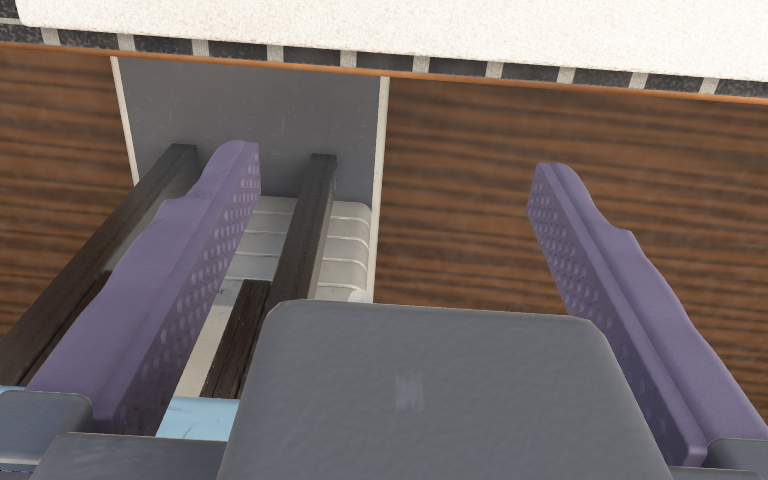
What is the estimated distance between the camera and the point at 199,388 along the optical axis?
102.5 centimetres

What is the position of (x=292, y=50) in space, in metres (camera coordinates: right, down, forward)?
(-0.094, -0.195, 0.574)

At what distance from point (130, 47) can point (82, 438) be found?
0.603 m

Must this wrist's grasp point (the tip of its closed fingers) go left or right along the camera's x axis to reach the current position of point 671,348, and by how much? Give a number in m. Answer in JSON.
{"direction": "right", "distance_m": 0.046}

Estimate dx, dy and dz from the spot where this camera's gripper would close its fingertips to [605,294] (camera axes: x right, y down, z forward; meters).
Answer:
(0.040, 0.030, -0.057)

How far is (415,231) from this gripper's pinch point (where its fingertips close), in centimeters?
139.7

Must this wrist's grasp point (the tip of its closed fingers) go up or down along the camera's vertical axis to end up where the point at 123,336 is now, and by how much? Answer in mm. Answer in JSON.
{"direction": "down", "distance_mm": 34}

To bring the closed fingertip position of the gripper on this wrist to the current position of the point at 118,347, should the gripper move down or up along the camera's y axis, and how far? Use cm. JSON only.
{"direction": "down", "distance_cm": 3.6}

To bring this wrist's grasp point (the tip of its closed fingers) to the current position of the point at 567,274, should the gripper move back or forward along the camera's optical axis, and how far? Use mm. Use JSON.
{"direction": "back", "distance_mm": 35}

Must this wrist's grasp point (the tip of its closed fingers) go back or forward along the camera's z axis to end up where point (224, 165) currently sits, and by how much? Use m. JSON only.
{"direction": "back", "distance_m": 0.022}

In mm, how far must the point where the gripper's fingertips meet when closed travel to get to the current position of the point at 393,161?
1296

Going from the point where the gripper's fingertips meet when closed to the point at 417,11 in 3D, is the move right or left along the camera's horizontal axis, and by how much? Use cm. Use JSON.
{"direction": "right", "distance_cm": 2.9}

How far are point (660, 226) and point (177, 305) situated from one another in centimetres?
165.0

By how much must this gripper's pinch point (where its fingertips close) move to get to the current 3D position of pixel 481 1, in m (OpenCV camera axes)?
(0.089, -0.209, 0.366)

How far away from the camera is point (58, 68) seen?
1334 millimetres

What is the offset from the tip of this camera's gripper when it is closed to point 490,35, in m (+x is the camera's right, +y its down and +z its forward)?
(0.101, -0.183, 0.383)

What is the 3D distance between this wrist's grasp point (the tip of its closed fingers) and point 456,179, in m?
1.328

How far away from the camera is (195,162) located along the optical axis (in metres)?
1.193

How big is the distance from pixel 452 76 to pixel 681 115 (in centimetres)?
103.0

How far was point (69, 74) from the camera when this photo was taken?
4.400 feet
